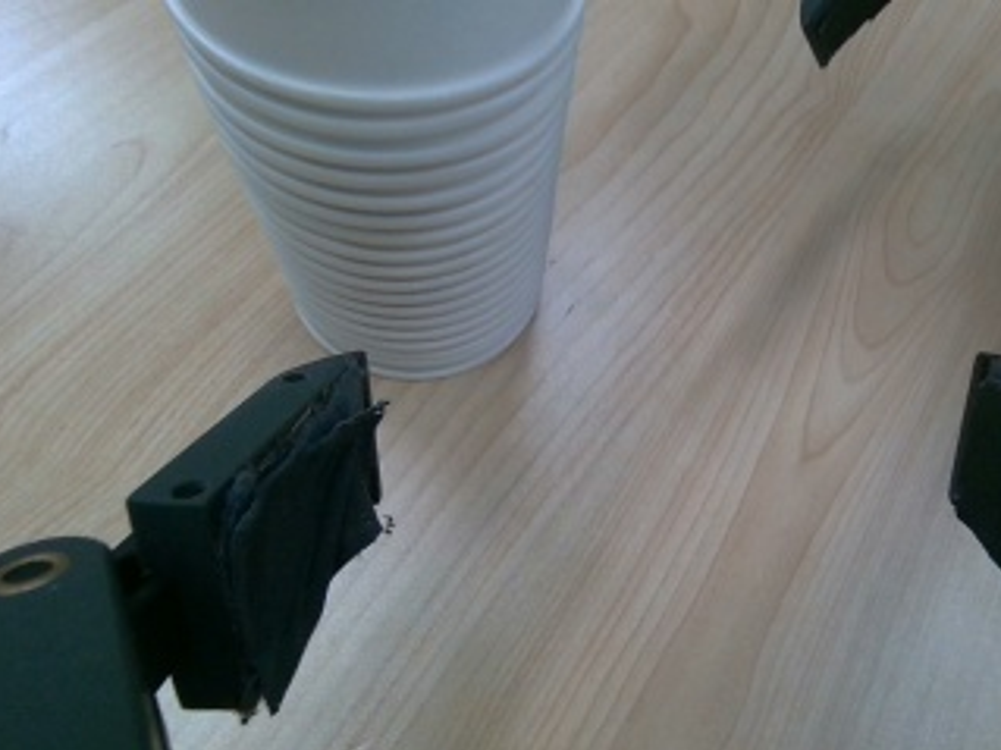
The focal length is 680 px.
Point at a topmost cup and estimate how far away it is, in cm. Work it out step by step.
Pixel: (371, 54)
Endpoints: (218, 56), (547, 56)
Span in the image = 547 − 218 = 329 px
Actual span ≈ 5.2 cm
Depth = focal length × actual span ÷ span in the image = 680 × 5.2 ÷ 329 = 10.7 cm
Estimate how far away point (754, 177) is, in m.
0.240
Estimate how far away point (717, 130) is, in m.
0.248
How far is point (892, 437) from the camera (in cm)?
20.0
